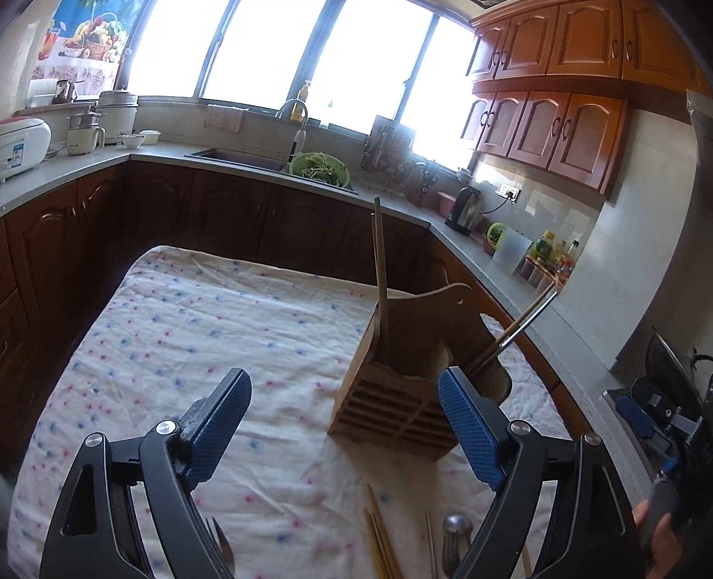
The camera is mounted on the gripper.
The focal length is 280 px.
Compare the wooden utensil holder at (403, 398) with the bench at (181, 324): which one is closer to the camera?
wooden utensil holder

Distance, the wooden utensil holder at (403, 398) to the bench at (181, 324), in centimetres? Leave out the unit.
29.1

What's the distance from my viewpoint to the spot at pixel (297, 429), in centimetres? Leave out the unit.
26.9

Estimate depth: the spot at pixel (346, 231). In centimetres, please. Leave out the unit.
122.8

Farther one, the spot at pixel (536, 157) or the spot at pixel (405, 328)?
spot at pixel (536, 157)

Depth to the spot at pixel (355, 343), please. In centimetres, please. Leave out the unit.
42.8

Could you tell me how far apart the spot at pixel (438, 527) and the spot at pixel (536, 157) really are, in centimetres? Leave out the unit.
133.1

